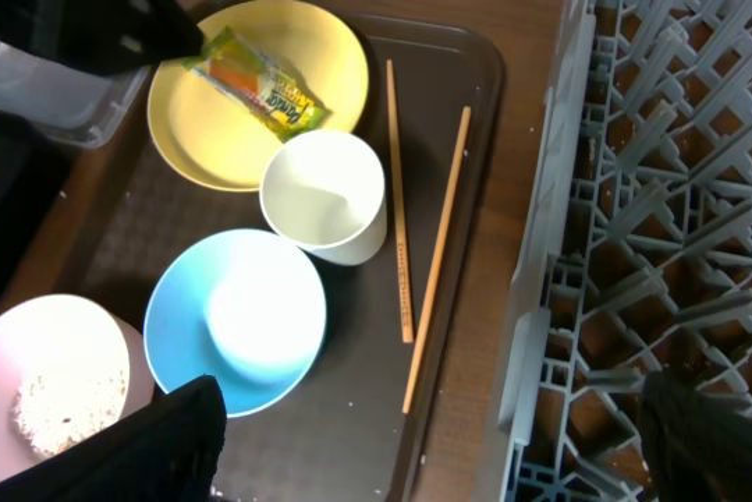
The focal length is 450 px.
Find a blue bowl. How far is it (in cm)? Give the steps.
Position in the image: (241, 257)
Edges: (156, 288), (317, 351)
Span in the image = √((317 − 156)² + (351 − 288)²) = 173 px
Real span ≈ 11.4 cm
Depth = focal length × real span / span in the image = 450 × 11.4 / 173 = 29.7 cm
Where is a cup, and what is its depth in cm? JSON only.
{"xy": [322, 190], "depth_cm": 33.2}
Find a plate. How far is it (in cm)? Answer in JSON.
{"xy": [217, 145], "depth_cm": 37.7}
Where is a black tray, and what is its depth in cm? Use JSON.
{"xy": [322, 448], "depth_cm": 30.6}
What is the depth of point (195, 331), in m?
0.323
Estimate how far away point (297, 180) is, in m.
0.305
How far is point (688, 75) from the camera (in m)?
0.359
